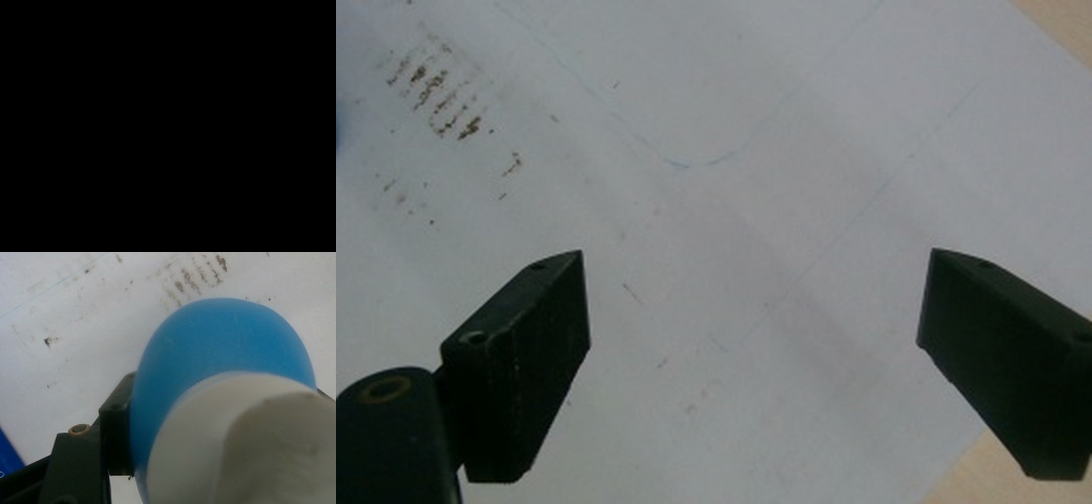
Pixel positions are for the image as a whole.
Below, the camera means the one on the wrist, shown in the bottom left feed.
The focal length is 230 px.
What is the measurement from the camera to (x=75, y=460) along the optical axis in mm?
65

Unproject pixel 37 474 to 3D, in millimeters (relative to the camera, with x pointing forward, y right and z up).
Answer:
(74, -40, -30)

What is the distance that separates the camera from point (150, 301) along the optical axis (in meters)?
0.214

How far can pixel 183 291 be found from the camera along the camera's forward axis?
0.211 metres

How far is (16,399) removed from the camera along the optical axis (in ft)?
0.761

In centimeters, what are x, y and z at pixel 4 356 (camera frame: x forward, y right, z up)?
(22.8, -15.4, 2.0)

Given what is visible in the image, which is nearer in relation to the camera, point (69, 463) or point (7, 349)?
point (69, 463)

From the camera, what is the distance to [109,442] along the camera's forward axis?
0.270 feet

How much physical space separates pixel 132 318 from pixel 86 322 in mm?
43

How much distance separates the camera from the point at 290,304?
20.6 centimetres

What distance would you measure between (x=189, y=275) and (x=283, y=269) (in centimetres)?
8.9

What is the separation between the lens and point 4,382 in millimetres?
231

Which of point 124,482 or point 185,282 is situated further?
point 124,482

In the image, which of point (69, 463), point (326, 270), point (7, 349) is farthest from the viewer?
point (7, 349)

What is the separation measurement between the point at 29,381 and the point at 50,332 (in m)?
0.052

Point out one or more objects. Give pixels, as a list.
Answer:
- white cap (260, 445)

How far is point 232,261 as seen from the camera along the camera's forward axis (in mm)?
206
